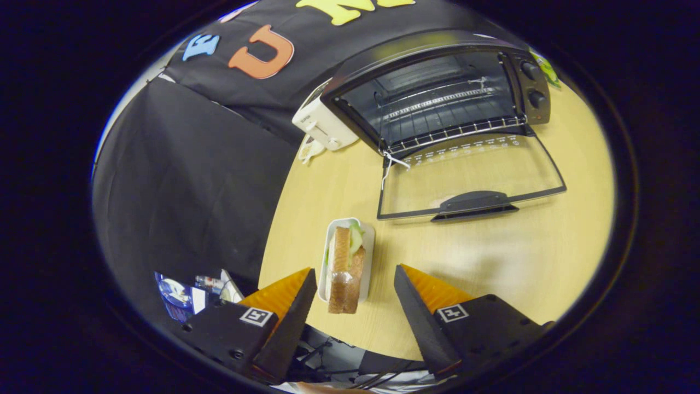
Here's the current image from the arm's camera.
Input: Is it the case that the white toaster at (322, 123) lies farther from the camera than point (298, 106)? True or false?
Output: false
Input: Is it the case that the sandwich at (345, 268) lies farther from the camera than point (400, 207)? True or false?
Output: false
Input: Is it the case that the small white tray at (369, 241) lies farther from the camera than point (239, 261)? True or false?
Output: false
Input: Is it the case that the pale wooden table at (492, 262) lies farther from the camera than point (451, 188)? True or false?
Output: false
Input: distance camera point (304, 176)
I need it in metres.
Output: 0.504
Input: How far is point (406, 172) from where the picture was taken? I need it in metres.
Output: 0.285
